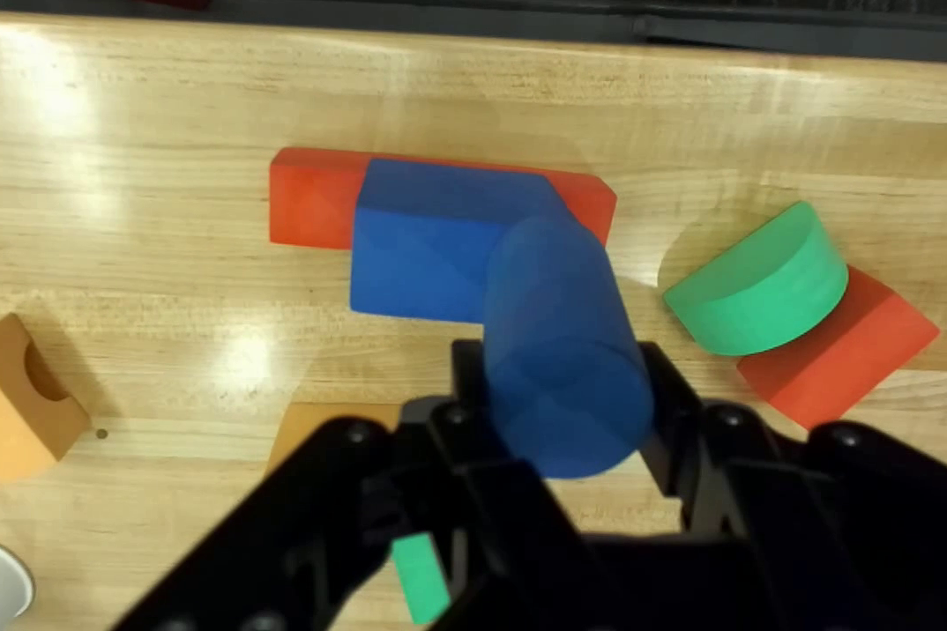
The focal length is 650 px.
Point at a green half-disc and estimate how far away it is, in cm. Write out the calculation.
Position in the image: (761, 293)
Edges: (732, 246), (795, 338)
Apparent size = sqrt((795 - 732)^2 + (338 - 246)^2) = 112 px
Physical size ≈ 5.3 cm
Depth = focal length * physical size / apparent size = 650 * 5.3 / 112 = 30.8 cm
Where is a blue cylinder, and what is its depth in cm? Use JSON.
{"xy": [561, 341], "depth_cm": 13.7}
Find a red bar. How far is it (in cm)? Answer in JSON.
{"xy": [314, 202], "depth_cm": 27.0}
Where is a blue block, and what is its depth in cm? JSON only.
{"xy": [423, 257], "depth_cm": 20.9}
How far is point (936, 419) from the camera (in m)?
0.37
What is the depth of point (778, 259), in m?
0.29
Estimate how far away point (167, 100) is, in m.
0.30
